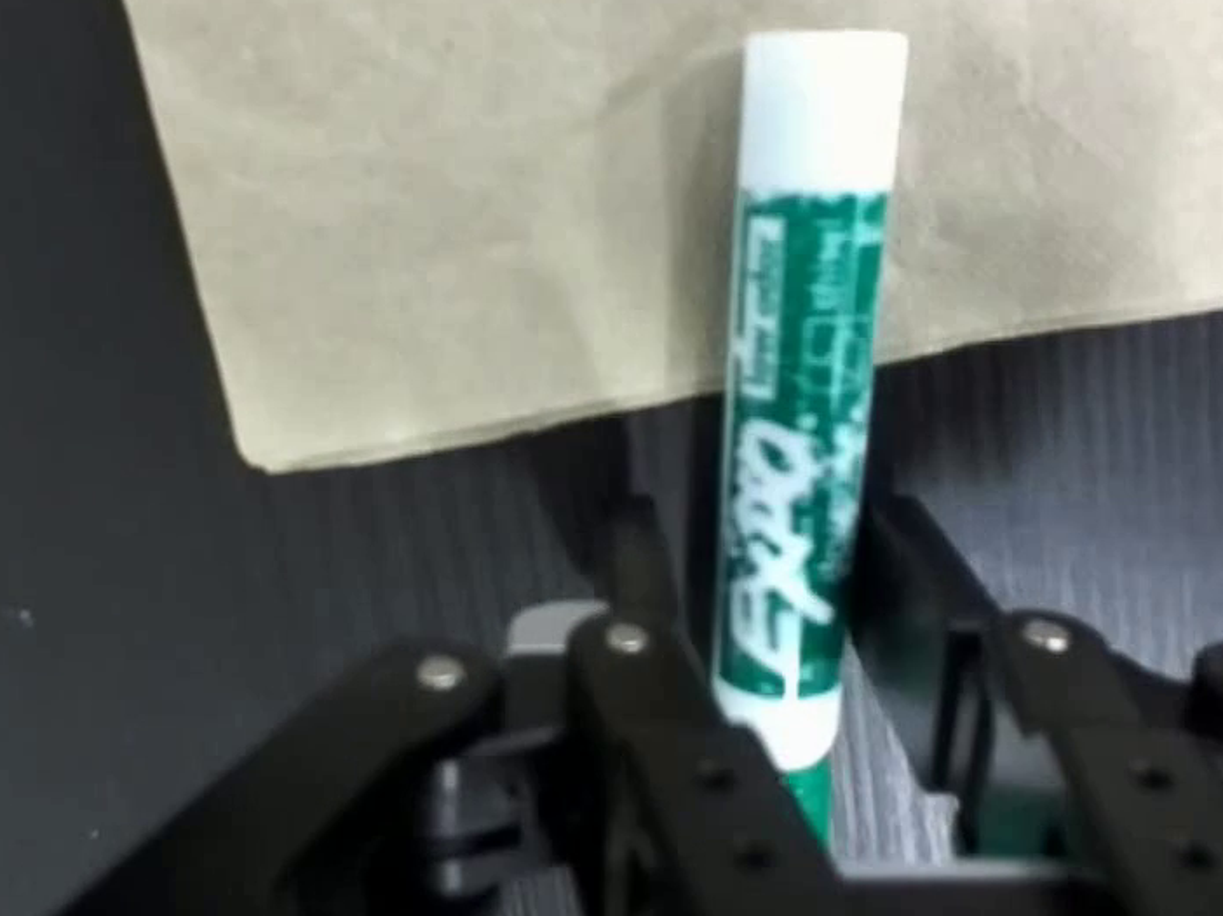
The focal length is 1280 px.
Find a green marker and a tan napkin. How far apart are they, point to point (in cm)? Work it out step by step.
Green marker: at (810, 295), depth ≈ 14.2 cm
Tan napkin: at (441, 211), depth ≈ 16.1 cm
Gap across the image ≈ 4.4 cm
Depth gap = 16.1 − 14.2 = 1.9 cm
Total distance = √(gap across the image² + depth gap²) = √(4.4² + 1.9²) = 4.8 cm
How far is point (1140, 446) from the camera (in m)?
0.162
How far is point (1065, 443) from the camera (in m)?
0.163
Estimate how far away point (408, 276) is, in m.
0.164
